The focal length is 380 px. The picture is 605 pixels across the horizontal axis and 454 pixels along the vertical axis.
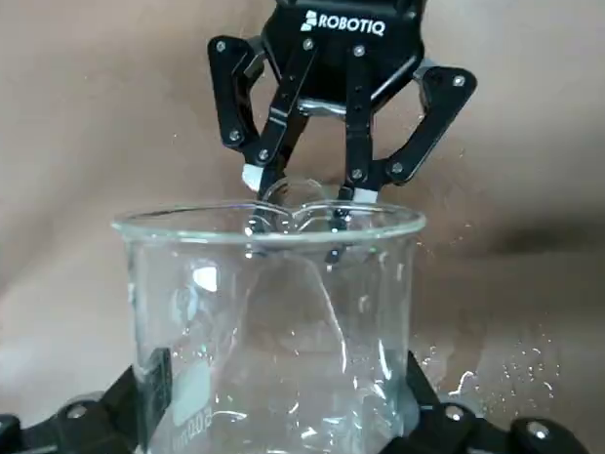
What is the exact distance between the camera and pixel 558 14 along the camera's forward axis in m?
0.333

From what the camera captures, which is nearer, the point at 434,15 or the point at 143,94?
the point at 434,15

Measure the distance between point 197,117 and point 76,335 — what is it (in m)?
0.243

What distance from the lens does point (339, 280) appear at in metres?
0.248

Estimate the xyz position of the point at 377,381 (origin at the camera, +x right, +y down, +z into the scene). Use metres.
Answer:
(0.049, 0.101, 0.247)

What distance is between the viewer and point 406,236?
31.0cm

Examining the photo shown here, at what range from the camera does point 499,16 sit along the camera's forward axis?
0.339 metres

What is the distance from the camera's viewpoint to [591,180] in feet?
1.045

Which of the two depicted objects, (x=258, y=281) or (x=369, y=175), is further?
(x=258, y=281)

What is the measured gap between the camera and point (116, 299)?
363 mm

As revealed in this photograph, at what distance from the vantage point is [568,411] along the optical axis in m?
0.307

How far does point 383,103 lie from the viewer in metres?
0.190

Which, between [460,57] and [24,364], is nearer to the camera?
[460,57]

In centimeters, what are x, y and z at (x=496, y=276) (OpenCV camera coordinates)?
(16.6, 4.3, 32.2)

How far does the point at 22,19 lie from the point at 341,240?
452mm

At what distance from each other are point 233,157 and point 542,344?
0.316 m

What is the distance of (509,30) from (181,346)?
0.371m

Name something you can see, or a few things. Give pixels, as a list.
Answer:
- beaker [270,325]
